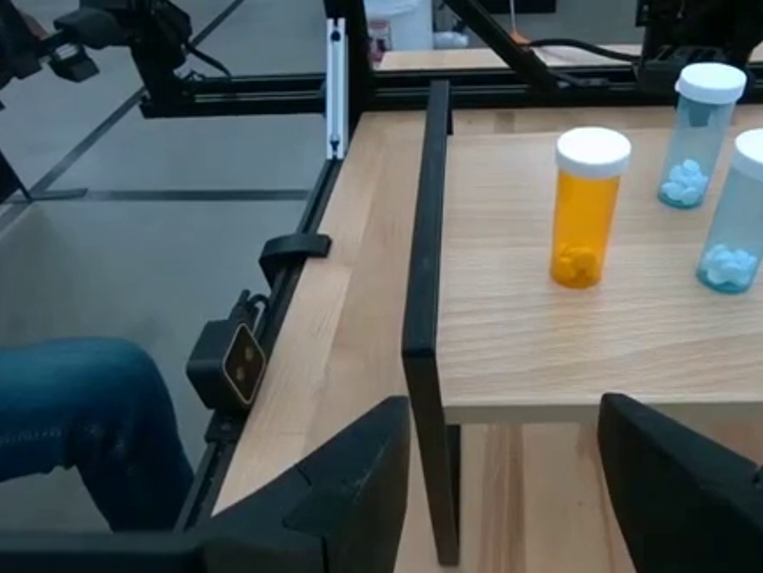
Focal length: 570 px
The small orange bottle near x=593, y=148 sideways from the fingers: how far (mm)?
right by 41
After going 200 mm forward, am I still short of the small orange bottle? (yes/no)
No
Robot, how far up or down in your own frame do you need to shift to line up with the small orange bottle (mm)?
up by 41
